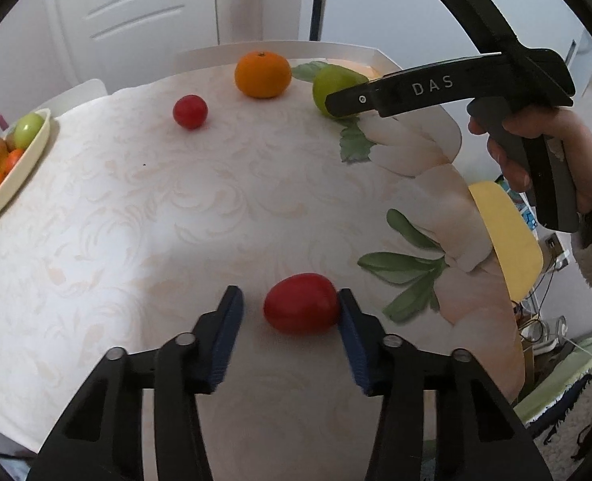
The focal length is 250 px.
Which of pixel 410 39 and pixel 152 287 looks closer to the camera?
pixel 152 287

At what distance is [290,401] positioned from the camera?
0.10 m

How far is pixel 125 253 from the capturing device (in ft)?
0.43

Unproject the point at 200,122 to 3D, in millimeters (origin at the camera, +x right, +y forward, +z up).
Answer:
(-82, 185, 102)

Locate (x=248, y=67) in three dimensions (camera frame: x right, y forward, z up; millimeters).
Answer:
(-43, 187, 161)

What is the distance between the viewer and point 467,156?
0.62 metres

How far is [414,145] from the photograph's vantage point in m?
0.19

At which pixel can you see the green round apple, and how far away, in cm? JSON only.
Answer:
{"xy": [332, 85], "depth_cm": 17.4}

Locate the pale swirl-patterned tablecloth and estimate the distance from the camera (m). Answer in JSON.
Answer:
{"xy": [131, 226], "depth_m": 0.140}

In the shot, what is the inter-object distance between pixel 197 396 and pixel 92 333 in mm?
77

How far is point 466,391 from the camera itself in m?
0.05

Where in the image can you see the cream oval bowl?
[31,153]

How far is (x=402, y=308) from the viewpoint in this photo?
12.8 centimetres

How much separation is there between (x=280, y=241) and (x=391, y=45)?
1.484 ft

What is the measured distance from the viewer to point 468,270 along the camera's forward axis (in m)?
0.14

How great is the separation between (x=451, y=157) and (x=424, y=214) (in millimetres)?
75

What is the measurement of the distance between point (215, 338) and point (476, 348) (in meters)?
0.15

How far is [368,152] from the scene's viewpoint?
187mm

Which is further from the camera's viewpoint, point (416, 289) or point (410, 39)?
point (410, 39)

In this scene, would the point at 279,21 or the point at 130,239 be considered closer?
the point at 130,239
